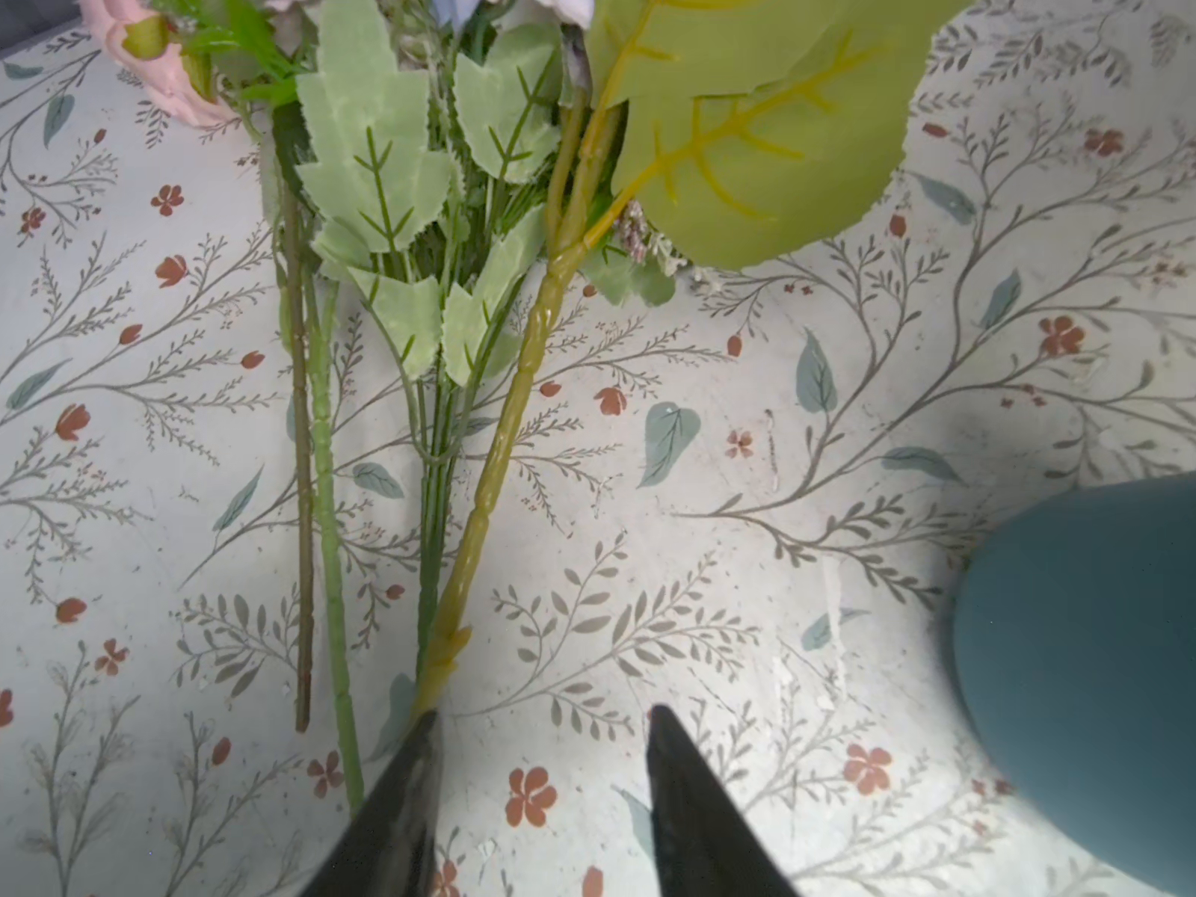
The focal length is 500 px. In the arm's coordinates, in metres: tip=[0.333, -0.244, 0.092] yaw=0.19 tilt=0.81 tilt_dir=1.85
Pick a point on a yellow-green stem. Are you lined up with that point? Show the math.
Yellow-green stem: at (507, 434)
Going straight down, the gripper lands at: (559, 696)
Gap right in the picture ≈ -0.012 m
Gap up in the picture ≈ 0.071 m
Picture right, in the arm's axes = (cos(yaw), sin(yaw)) = (cos(0.19), sin(0.19)) = (0.982, 0.189)
Picture up, in the arm's axes = (-sin(yaw), cos(yaw)) = (-0.189, 0.982)
Move = gap right × picture right + gap up × picture up = -0.012 × (0.982, 0.189) + 0.071 × (-0.189, 0.982) = (-0.025, 0.067) m
Goal = tip + move = (0.333, -0.244) + (-0.025, 0.067) = (0.308, -0.177) m
Length of the move = √((-0.025)² + 0.067²) = 0.072 m
Lined up (within 0.02 m)? 0.072 ≥ 0.02, so no
